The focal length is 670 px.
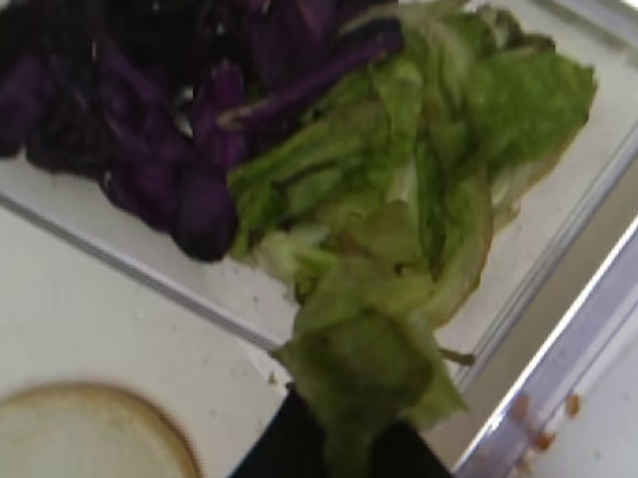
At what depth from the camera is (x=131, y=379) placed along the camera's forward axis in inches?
10.40

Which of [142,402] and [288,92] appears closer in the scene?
[288,92]

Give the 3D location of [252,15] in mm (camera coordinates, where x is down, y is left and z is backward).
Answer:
(-70, 21, -210)

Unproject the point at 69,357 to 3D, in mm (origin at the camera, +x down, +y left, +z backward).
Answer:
(46, 96, -264)

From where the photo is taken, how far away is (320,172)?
0.707ft

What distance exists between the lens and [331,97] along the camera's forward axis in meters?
0.216

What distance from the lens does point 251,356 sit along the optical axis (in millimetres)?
259

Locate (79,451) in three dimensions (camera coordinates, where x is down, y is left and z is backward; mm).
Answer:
(80, 90, -258)

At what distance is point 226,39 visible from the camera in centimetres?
21.2

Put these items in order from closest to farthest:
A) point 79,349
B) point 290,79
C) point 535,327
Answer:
point 290,79 → point 535,327 → point 79,349

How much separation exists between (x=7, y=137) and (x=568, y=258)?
19.3 centimetres

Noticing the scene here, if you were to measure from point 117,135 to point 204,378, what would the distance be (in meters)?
0.099

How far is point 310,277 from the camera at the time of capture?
0.227 m

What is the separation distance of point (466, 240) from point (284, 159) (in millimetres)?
64

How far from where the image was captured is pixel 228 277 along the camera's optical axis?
0.829 ft

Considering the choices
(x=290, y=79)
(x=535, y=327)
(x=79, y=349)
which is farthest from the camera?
(x=79, y=349)

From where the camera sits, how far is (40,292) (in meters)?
0.260

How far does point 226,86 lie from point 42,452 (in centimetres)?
15.5

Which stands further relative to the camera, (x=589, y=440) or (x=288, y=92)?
(x=589, y=440)

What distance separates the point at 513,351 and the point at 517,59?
105 mm

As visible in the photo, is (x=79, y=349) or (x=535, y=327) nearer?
(x=535, y=327)

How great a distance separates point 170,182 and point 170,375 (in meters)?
0.080

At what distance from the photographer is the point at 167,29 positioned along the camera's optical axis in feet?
0.684
